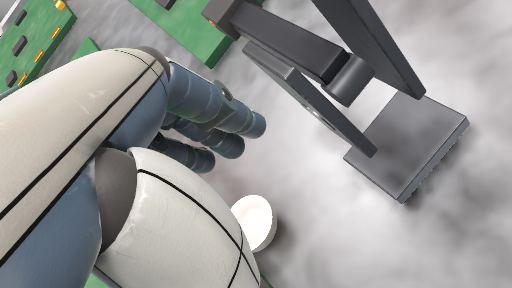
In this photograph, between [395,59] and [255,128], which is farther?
[395,59]

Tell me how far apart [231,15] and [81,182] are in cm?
33.2

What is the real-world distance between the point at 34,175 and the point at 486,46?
402mm

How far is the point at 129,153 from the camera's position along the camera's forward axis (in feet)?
0.301

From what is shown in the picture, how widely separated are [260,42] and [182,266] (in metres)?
0.281

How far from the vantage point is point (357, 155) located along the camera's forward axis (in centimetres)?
38.9

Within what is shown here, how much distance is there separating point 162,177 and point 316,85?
41.4 centimetres

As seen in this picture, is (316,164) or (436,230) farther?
(316,164)

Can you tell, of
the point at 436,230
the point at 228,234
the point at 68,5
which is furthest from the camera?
the point at 68,5

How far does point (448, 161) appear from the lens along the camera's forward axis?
0.353 m

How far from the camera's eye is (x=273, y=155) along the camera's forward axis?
478 millimetres

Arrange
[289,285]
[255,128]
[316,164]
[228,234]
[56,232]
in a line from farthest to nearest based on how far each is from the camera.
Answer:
[316,164] → [289,285] → [255,128] → [228,234] → [56,232]

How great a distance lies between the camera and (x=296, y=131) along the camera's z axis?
1.546ft

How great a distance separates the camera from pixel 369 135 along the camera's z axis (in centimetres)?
39.0

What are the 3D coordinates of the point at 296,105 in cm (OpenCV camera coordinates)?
(4.7, -4.5, 48.8)

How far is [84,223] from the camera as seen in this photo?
7.0 centimetres

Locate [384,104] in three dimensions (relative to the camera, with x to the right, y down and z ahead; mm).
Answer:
(128, -39, 415)

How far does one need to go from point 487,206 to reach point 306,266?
0.539 ft

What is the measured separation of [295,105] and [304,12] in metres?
0.141

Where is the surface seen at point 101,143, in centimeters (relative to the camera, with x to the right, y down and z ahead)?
(-3.1, 0.0, 8.3)

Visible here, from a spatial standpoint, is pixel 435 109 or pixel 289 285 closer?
pixel 435 109

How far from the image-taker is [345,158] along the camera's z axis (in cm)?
39.6

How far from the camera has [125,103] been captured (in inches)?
3.76
